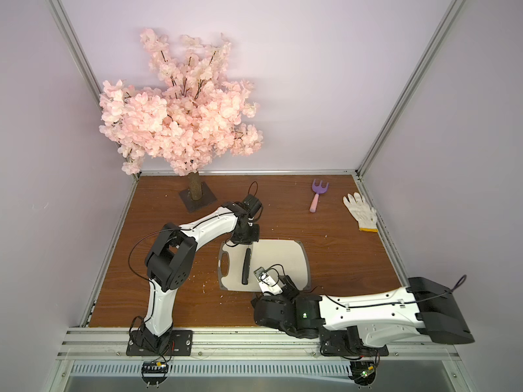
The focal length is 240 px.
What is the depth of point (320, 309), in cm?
52.0
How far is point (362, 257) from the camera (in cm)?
93.8
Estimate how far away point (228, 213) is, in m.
0.664
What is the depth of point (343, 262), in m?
0.929
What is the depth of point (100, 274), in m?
0.958
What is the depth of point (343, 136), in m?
1.089
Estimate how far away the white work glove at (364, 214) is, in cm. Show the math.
Edges: (353, 196), (375, 232)
Real size ≈ 19.6 cm
Size in the image = √((375 − 353)² + (232 − 196)²) = 42 px
Distance = focal length × real size ÷ size in the image = 240 × 19.6 ÷ 42 = 112.0 cm
